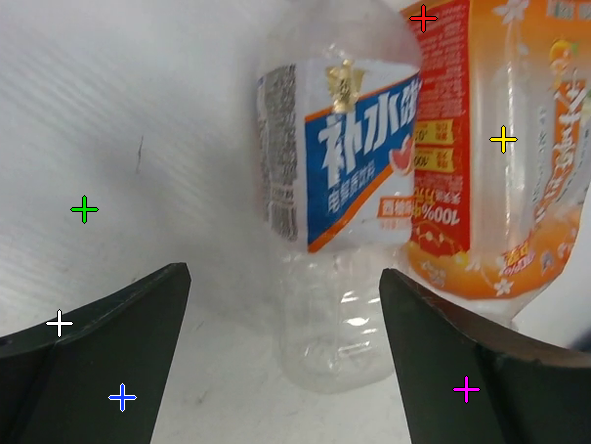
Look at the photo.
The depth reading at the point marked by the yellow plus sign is 0.157 m.
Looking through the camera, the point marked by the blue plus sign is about 0.095 m away.
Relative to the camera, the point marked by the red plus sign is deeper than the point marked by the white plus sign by 0.077 m.
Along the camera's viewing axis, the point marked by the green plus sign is 0.171 m out.
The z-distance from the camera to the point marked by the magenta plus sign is 0.075 m.
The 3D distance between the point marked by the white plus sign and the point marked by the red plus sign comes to 0.173 m.
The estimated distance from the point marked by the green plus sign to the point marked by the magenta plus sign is 0.165 m.
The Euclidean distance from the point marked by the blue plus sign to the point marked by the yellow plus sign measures 0.163 m.
